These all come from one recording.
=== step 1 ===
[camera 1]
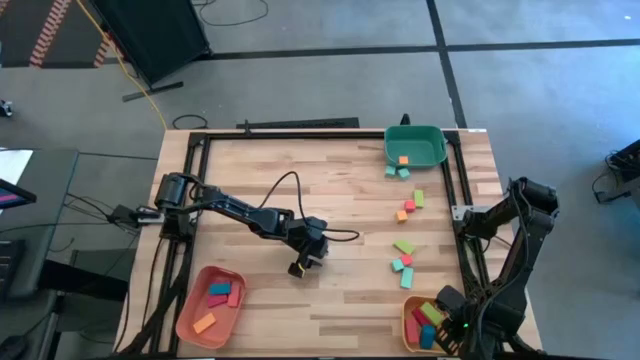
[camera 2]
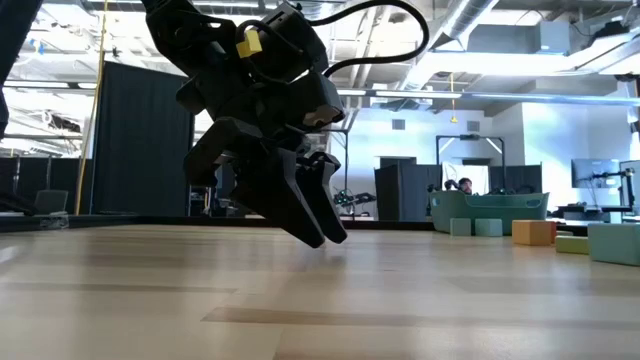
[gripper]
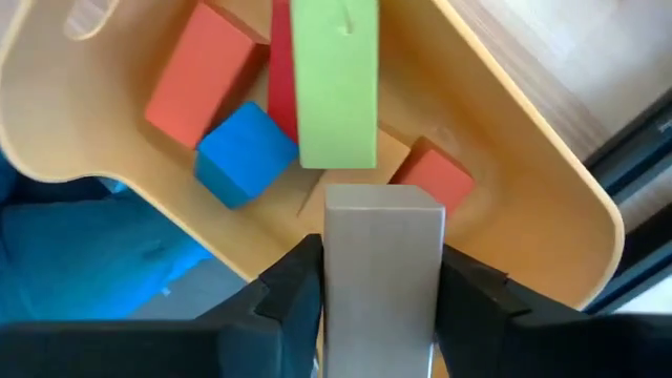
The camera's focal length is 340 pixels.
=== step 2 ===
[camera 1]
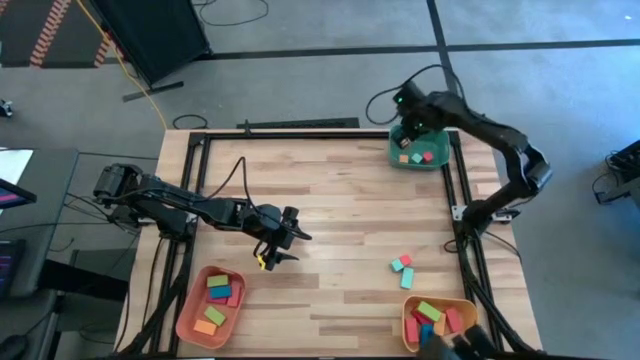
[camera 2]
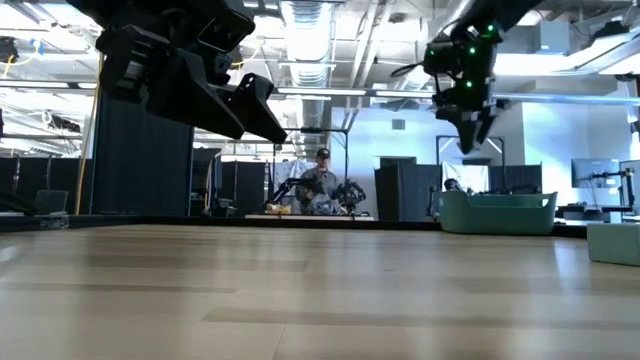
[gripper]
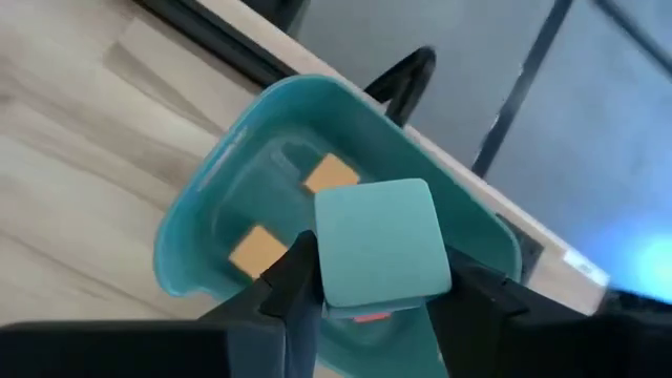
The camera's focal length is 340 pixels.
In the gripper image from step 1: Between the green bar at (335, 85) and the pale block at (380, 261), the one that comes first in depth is the pale block.
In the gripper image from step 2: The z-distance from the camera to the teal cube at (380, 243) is 84 millimetres.
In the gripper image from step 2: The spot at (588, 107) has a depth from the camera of 952 millimetres.
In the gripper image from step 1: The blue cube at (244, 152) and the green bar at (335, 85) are 50 millimetres apart.
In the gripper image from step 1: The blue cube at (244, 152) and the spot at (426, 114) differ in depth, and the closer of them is the blue cube at (244, 152).
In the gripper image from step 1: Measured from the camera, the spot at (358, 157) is 118 millimetres away.
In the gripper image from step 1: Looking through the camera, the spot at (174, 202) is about 157 millimetres away.
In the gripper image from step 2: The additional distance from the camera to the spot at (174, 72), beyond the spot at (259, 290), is 168 millimetres.
